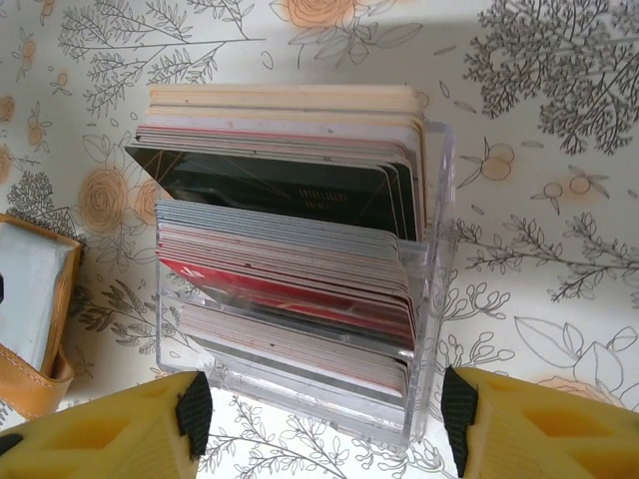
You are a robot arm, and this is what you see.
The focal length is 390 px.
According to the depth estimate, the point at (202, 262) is 125 millimetres from the camera.
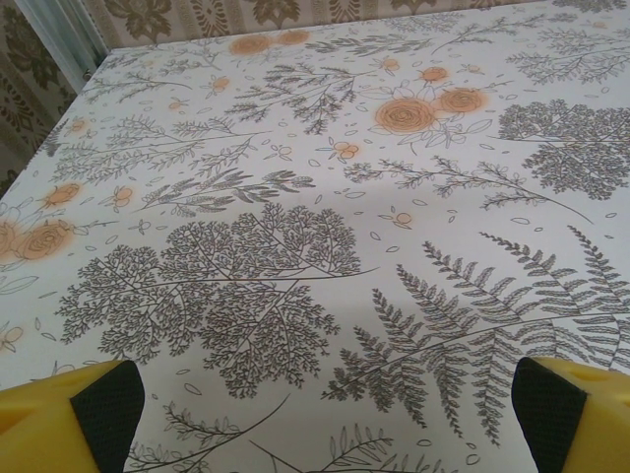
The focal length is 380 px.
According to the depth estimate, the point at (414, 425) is 144 millimetres from the camera.
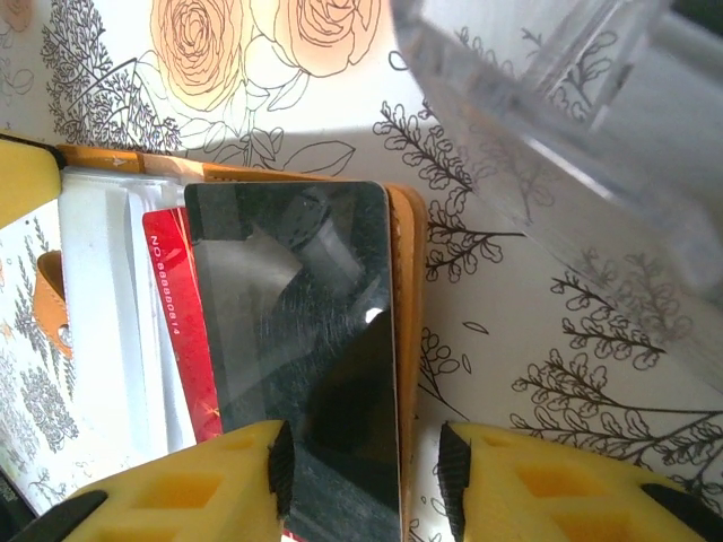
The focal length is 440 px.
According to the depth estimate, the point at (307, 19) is 89 millimetres from the camera.
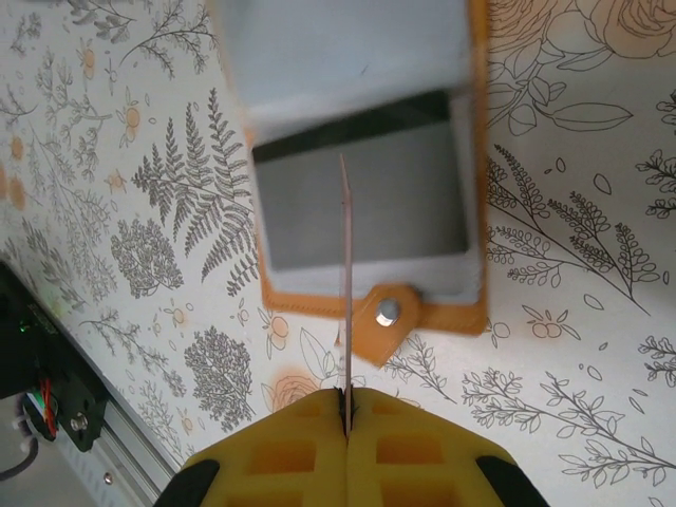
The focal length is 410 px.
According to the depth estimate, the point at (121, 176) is 260 millimetres from the camera.
